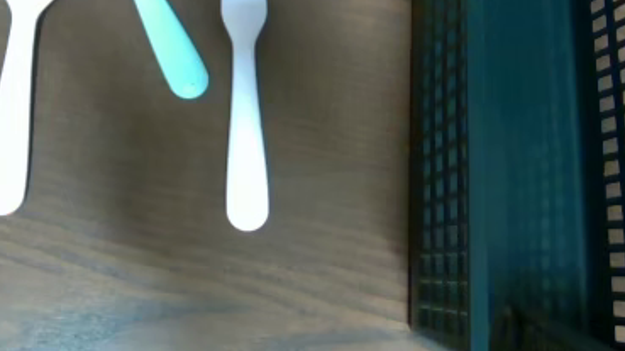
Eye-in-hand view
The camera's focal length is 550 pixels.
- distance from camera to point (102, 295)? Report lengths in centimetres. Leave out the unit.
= 26.4
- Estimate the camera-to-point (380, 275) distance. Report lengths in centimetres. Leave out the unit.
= 30.4
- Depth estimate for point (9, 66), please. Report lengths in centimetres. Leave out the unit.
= 26.8
